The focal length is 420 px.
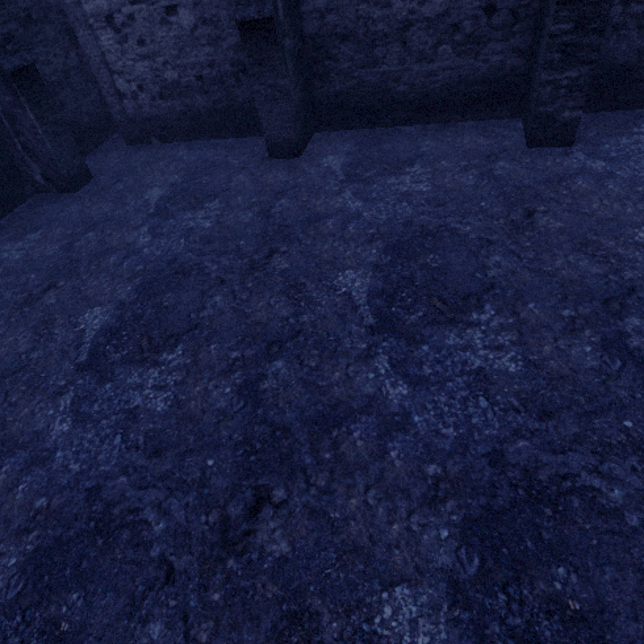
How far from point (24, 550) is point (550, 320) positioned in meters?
5.04

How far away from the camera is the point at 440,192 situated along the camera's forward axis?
6.13 m

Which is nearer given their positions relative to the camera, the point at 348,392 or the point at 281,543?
the point at 281,543

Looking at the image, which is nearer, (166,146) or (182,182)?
(182,182)

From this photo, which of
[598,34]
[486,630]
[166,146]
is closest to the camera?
[486,630]

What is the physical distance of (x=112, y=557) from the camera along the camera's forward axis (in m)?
3.16

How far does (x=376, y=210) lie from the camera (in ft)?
19.8

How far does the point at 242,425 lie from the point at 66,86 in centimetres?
945

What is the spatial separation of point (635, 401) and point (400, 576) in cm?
232

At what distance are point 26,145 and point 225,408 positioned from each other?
724cm

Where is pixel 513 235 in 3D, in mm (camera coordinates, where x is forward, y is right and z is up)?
(5222, 2269, 1047)

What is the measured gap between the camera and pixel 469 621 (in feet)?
8.84

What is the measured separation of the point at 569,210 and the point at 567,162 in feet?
4.20

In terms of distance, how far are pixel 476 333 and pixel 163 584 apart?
3416mm

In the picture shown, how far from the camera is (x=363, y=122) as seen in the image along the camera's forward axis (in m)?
8.05

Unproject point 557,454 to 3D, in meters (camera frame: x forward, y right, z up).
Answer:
(3.34, 1.75, -0.98)

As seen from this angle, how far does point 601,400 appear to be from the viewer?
11.8ft

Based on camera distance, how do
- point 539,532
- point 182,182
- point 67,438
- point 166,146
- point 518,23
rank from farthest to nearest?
point 166,146, point 182,182, point 518,23, point 67,438, point 539,532

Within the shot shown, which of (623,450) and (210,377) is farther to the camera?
(210,377)

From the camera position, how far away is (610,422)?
3.47 metres

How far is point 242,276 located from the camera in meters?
5.39

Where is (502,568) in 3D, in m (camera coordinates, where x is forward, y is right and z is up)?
(2.87, 1.15, -1.58)

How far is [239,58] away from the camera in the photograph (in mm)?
7654
